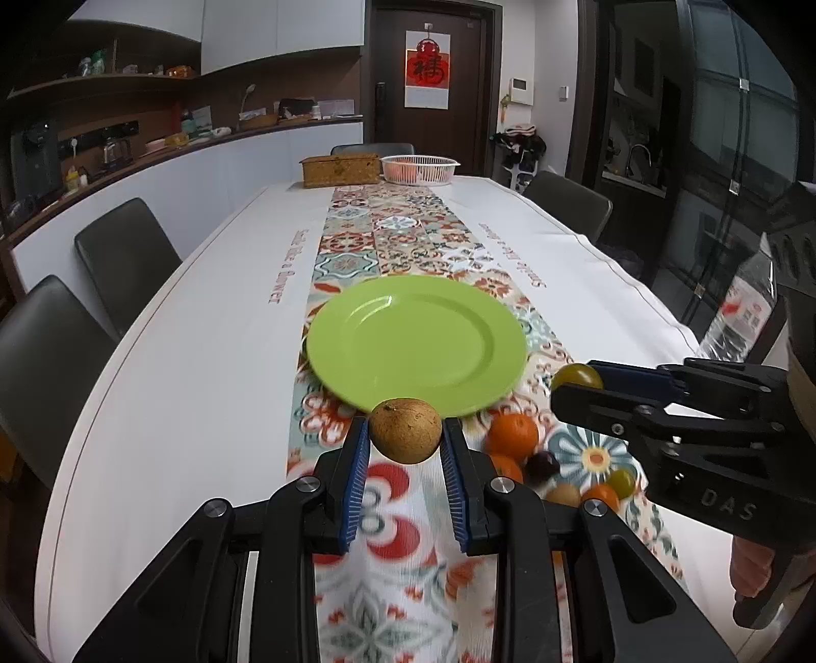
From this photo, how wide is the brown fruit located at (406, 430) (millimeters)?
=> 27 mm
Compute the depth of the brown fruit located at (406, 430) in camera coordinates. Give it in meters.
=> 0.108 m
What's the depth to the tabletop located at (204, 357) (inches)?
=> 11.9 in
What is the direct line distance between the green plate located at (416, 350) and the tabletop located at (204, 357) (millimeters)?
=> 237 mm
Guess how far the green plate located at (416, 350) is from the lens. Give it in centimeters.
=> 31.0 cm
